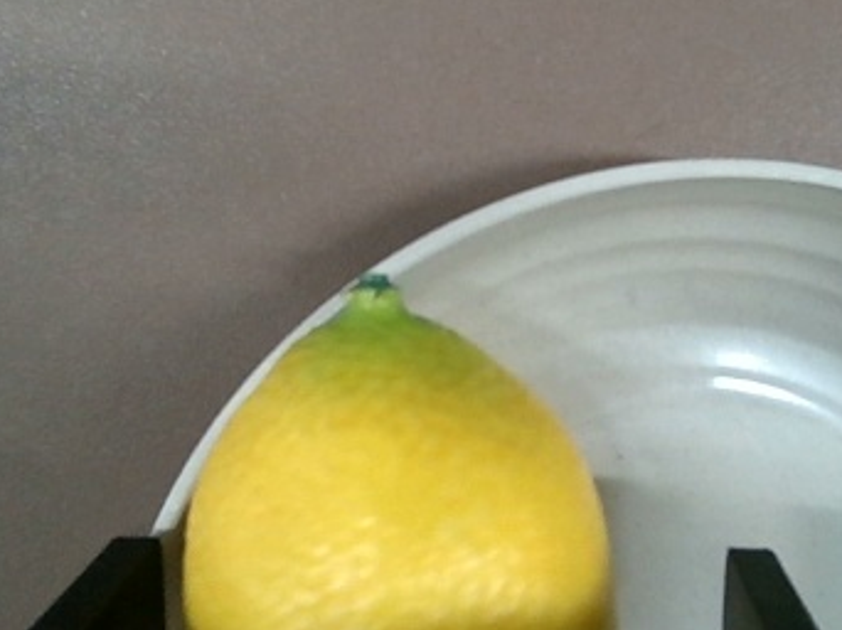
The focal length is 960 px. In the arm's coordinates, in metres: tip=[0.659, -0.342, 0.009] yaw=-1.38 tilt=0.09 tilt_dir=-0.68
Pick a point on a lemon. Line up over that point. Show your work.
Lemon: at (402, 577)
Going straight down, the gripper lands at: (445, 592)
Offset right in the image: about -0.005 m
Offset up in the image: about 0.023 m
Image right, in the arm's axes = (cos(yaw), sin(yaw)) = (cos(-1.38), sin(-1.38)) = (0.190, -0.982)
Image up, in the arm's axes = (-sin(yaw), cos(yaw)) = (0.982, 0.190)
Move = offset right * image right + offset up * image up = -0.005 * (0.190, -0.982) + 0.023 * (0.982, 0.190) = (0.022, 0.009) m
Target = tip + move = (0.659, -0.342) + (0.022, 0.009) = (0.681, -0.333) m
Distance to move = sqrt(0.022^2 + 0.009^2) = 0.024 m
Lined up to begin with (within 0.02 m)? 0.024 >= 0.02, so no
